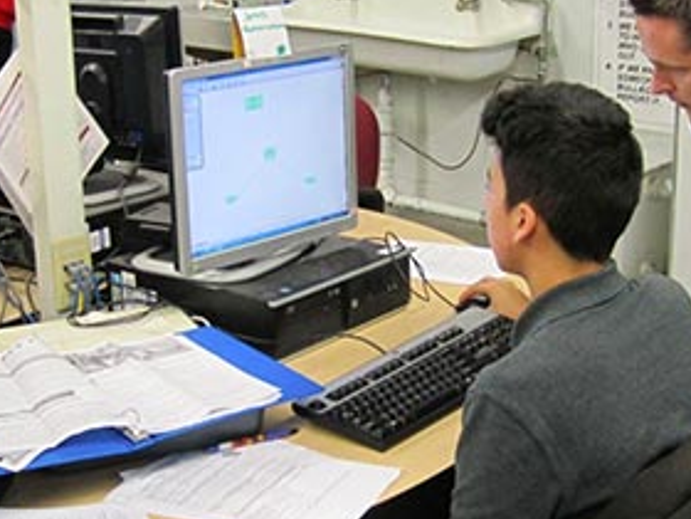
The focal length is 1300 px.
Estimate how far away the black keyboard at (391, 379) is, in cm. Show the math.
Opposite edges: (321, 428), (511, 320)
Actual span: about 32.1 cm
Span in the image = sqrt((511 - 321)^2 + (428 - 320)^2) = 219 px
Distance = focal length * actual span / span in the image = 1300 * 32.1 / 219 = 190.5 cm
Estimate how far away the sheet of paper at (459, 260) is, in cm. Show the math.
Opposite edges: (403, 240), (502, 272)
Actual span: about 20.4 cm
Span in the image = sqrt((502 - 403)^2 + (272 - 240)^2) = 104 px
Distance = focal length * actual span / span in the image = 1300 * 20.4 / 104 = 255.0 cm
